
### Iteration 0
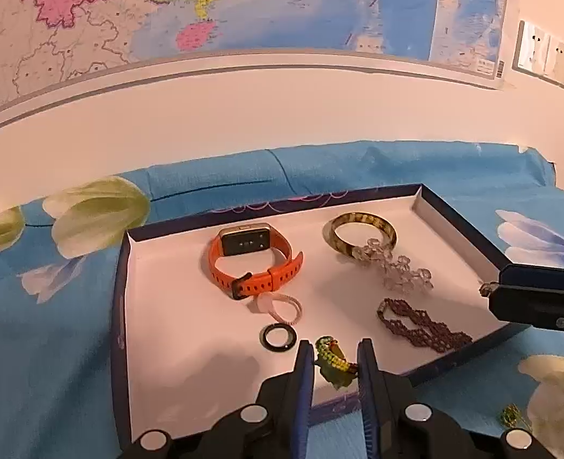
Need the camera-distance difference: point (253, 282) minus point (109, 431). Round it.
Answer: 0.08 m

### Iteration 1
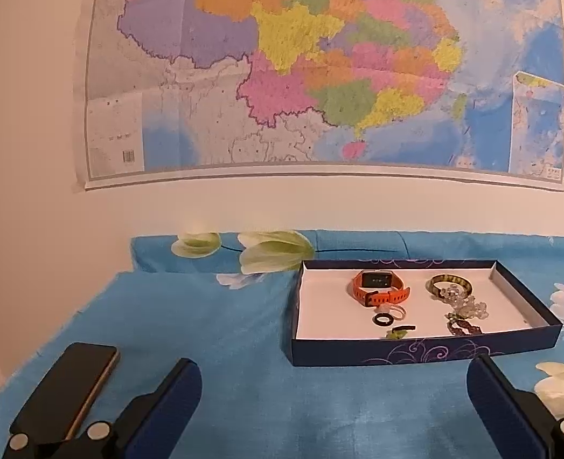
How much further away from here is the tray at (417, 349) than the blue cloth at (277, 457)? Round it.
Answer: 0.08 m
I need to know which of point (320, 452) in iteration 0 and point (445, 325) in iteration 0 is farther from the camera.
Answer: Point (445, 325) in iteration 0

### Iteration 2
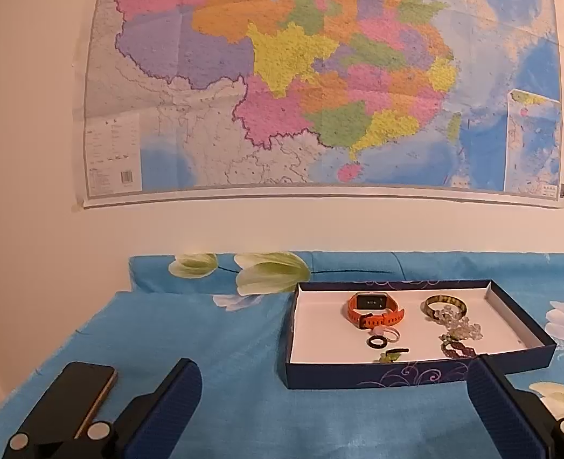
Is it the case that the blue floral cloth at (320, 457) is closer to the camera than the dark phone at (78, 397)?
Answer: Yes
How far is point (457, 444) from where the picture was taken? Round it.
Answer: 0.20 m
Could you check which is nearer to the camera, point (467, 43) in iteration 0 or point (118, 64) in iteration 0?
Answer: Point (118, 64) in iteration 0
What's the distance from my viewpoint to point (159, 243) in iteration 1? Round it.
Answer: 0.56 m
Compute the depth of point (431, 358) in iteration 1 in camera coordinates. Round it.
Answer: 0.27 m
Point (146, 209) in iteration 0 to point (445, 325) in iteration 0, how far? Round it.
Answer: 0.30 m
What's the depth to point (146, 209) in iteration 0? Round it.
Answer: 0.33 m
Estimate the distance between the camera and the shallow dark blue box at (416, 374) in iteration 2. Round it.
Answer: 0.27 m
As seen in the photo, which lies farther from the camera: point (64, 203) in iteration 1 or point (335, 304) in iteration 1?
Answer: Point (64, 203) in iteration 1
